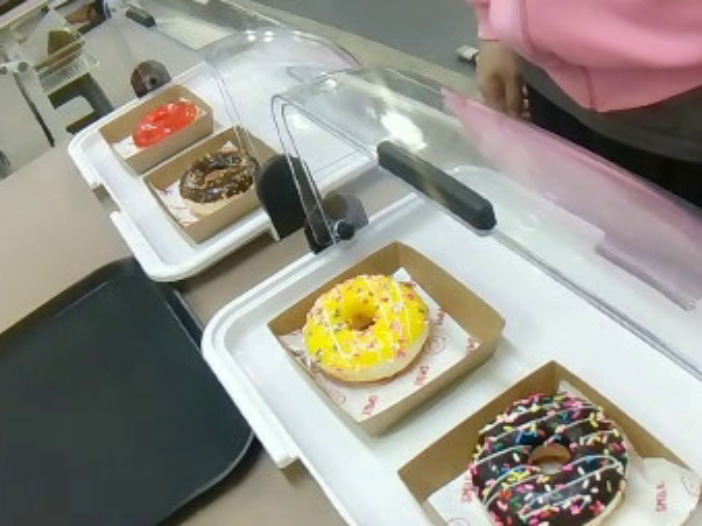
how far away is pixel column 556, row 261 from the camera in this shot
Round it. 13 inches
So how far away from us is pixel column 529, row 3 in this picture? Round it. 24 inches
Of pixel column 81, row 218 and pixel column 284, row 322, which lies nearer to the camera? pixel column 284, row 322
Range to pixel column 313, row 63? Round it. 25 inches
